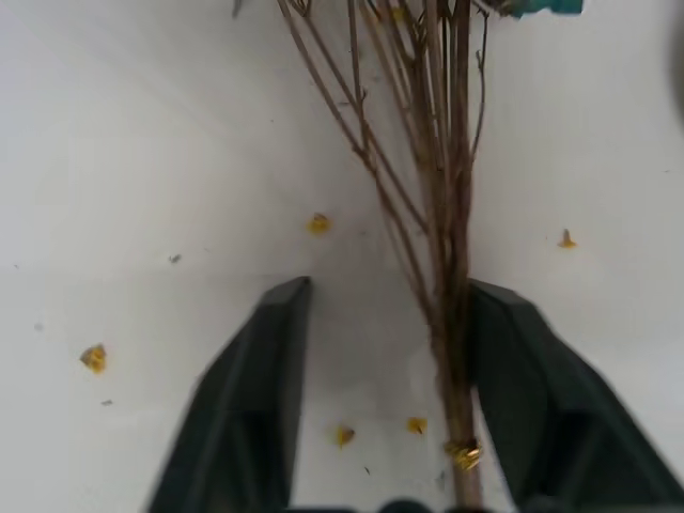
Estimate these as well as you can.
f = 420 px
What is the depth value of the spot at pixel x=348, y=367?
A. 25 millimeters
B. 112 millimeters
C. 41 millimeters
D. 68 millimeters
B. 112 millimeters

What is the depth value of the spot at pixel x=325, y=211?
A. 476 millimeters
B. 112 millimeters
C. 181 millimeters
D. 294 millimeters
B. 112 millimeters

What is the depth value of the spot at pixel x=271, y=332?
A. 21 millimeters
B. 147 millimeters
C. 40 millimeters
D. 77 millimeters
D. 77 millimeters

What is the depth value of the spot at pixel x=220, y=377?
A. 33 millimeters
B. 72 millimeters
B. 72 millimeters

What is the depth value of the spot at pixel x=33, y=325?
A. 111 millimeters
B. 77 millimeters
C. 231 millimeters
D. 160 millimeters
A. 111 millimeters

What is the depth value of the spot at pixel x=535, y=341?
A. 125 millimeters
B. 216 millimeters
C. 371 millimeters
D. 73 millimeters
D. 73 millimeters

